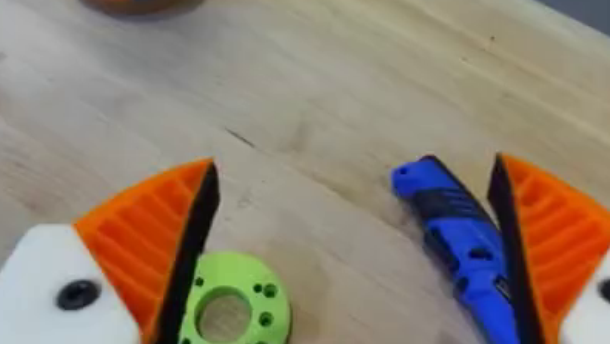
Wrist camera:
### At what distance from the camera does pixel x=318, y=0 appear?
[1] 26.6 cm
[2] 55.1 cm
[2]

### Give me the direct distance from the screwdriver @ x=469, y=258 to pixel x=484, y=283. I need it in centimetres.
2.0 cm

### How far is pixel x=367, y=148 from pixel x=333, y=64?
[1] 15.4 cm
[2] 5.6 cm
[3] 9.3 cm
[3]

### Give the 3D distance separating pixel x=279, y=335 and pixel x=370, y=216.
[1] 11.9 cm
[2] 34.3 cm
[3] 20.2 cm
[1]

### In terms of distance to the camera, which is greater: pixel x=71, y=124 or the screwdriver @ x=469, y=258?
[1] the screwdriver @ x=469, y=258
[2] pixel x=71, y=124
[2]

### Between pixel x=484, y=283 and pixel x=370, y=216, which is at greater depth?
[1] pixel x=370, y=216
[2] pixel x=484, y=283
[1]

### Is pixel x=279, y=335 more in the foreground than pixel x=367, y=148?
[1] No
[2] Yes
[2]

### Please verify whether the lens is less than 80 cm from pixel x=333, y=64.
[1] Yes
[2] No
[1]

